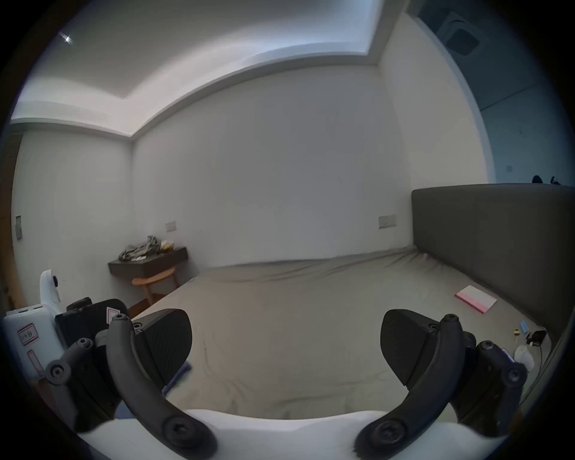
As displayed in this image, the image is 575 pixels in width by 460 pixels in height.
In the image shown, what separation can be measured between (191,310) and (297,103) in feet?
5.987

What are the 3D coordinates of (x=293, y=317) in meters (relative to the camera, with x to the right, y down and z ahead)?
(0.027, 0.409, 0.732)

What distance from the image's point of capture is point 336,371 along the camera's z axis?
0.391m

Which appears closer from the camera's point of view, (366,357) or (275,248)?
(366,357)

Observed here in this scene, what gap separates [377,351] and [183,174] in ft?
6.675

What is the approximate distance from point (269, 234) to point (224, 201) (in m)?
0.527

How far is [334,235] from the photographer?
1.397 metres

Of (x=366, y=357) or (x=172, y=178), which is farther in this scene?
(x=172, y=178)

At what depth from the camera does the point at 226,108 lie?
4.435 feet

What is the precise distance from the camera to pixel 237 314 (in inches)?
31.91

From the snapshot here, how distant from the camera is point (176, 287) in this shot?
1.364m

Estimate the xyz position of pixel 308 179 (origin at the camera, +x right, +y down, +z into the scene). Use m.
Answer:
(0.174, -0.418, 1.362)

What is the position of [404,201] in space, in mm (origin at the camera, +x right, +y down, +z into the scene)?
(1033, -253, 1263)

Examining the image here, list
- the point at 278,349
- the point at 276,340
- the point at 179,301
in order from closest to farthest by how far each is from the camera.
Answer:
1. the point at 278,349
2. the point at 276,340
3. the point at 179,301

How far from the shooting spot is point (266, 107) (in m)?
1.305

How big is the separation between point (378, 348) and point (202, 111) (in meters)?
2.291

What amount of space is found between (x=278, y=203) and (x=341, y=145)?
736 millimetres

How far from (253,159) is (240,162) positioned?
0.127m

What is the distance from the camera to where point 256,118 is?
1.334m

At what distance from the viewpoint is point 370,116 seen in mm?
1186

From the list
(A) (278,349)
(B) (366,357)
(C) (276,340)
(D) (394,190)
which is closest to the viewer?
(B) (366,357)

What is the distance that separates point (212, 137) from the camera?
4.645ft

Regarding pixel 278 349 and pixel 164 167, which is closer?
pixel 278 349
